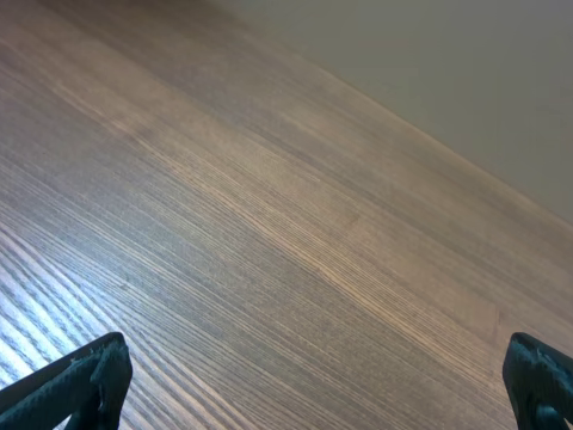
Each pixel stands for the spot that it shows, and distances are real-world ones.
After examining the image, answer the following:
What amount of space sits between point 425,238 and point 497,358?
5.22 inches

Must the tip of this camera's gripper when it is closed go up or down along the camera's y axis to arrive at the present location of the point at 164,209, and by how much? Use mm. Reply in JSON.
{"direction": "up", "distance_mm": 38}

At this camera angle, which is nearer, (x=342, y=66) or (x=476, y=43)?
(x=476, y=43)

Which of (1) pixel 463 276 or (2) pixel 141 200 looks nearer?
(2) pixel 141 200

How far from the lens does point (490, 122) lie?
20.74 inches

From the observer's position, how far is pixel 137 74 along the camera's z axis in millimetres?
431

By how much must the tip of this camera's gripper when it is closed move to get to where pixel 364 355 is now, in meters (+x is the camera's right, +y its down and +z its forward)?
(0.049, 0.067, 0.179)

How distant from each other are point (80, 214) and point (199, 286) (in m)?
0.098

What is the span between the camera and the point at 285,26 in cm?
61.6

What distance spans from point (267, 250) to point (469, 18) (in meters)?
0.410

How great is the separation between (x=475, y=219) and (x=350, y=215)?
0.606 feet

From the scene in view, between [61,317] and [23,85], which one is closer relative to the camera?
[61,317]

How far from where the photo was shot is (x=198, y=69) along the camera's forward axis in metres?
0.483

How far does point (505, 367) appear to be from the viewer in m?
0.092

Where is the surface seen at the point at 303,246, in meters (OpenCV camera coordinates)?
(0.015, 0.027, 0.331)

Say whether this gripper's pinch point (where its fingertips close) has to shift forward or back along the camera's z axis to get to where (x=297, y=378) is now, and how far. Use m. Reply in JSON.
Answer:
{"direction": "forward", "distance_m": 0.152}

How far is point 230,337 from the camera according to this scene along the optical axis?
0.253m

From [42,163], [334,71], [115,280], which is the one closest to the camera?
[115,280]

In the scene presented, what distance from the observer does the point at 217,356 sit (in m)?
0.241

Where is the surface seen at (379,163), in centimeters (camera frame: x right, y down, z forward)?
(11.5, -6.4, 47.2)

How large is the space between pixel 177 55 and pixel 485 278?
1.447 feet

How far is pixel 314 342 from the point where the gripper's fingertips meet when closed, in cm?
18.3

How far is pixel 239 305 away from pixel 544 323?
0.310 metres

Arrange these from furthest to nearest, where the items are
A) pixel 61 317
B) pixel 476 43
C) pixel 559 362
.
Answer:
pixel 476 43 → pixel 61 317 → pixel 559 362

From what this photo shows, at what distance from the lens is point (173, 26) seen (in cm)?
54.0

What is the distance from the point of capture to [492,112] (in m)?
0.519

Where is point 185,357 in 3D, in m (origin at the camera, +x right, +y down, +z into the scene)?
(-0.059, 0.085, 0.235)
